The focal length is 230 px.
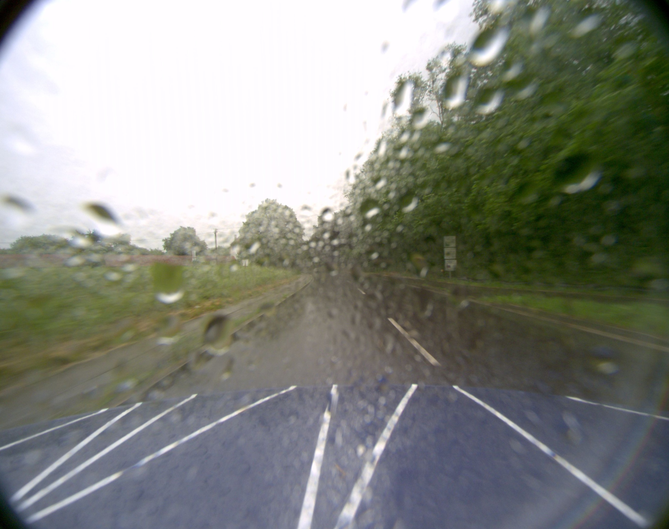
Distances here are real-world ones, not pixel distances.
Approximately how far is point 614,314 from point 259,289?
14.0 metres

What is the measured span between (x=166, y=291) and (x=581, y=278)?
16.4 meters

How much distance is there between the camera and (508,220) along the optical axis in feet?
34.2

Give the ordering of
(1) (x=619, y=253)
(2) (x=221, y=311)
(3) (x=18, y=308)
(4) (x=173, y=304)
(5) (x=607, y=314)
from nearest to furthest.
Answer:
1. (3) (x=18, y=308)
2. (5) (x=607, y=314)
3. (4) (x=173, y=304)
4. (2) (x=221, y=311)
5. (1) (x=619, y=253)

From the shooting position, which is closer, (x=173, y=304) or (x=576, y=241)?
(x=173, y=304)

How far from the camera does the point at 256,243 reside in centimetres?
4788

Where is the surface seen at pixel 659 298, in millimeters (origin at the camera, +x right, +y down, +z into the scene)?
(9970, 964, 7237)

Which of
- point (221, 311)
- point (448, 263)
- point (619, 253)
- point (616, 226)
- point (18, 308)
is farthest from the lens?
point (448, 263)

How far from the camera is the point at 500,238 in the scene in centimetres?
1279

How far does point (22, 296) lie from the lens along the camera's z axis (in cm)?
503

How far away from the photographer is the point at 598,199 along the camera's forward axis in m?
8.29

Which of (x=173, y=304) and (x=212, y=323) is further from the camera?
(x=173, y=304)

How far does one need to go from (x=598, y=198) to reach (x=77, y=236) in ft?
364

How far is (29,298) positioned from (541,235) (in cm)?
1793

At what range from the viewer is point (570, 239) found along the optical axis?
11158 millimetres

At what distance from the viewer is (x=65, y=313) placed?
16.7ft

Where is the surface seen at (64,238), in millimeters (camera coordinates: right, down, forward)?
(-82930, -8695, 71809)

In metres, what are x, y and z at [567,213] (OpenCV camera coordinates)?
(9.78, -2.26, 9.92)

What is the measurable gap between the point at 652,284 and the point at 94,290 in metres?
17.8

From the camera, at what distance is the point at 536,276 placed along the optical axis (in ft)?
36.7

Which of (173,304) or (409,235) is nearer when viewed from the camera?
(173,304)

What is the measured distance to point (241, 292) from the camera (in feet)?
39.8

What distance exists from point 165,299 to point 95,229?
10509cm
